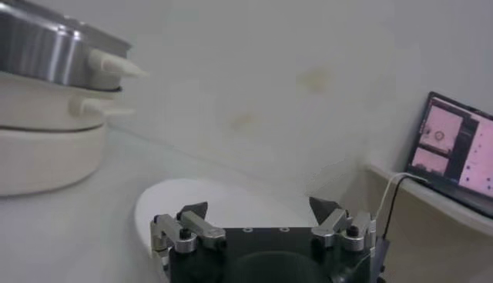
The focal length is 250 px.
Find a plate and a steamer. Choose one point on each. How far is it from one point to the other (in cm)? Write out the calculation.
Plate: pixel (219, 208), depth ≈ 46.4 cm
Steamer: pixel (53, 100), depth ≈ 28.8 cm
Difference in the image plane ≈ 23.8 cm
Depth difference = 46.4 - 28.8 = 17.6 cm
Distance = √(difference in the image plane² + depth difference²) = √(23.8² + 17.6²) = 29.6 cm
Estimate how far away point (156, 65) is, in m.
0.67
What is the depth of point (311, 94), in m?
0.72
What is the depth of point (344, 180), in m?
0.77
